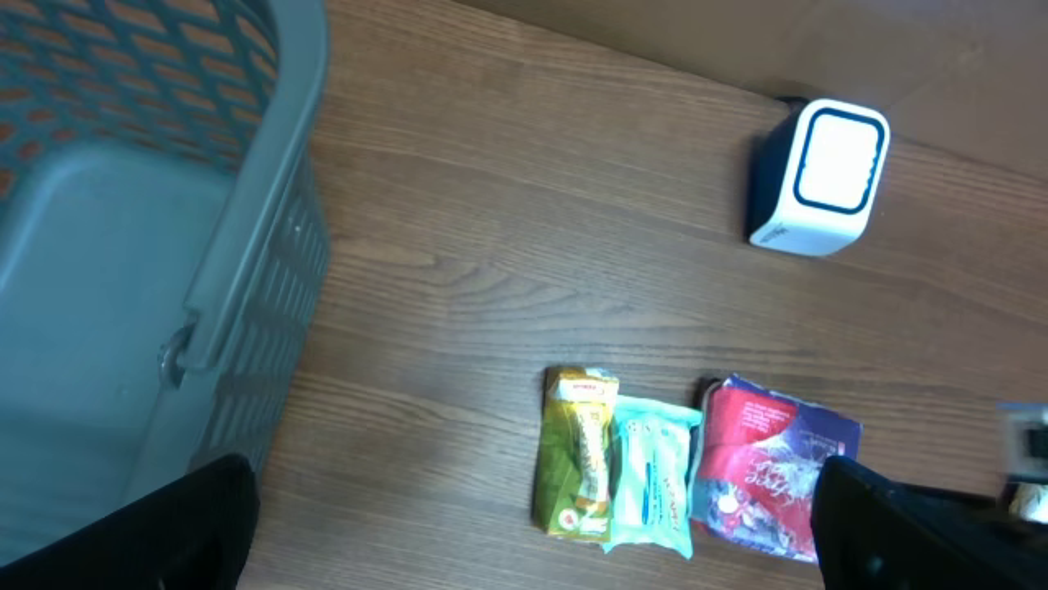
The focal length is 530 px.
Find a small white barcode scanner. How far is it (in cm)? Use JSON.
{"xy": [824, 153], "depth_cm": 46.2}
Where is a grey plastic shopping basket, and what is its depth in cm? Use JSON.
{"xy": [166, 231], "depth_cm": 42.5}
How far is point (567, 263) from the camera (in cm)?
49.0
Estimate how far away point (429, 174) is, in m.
0.48
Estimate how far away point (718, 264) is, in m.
0.51
